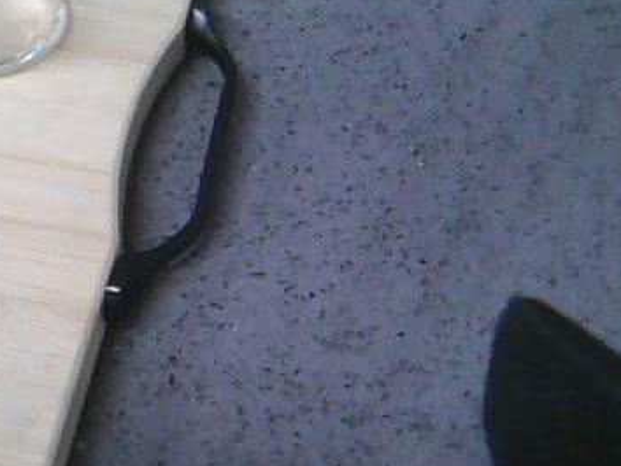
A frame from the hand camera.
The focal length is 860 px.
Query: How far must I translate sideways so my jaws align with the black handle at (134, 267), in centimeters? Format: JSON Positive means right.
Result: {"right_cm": -2}
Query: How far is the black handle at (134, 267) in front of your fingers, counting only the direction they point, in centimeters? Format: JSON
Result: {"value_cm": 10}
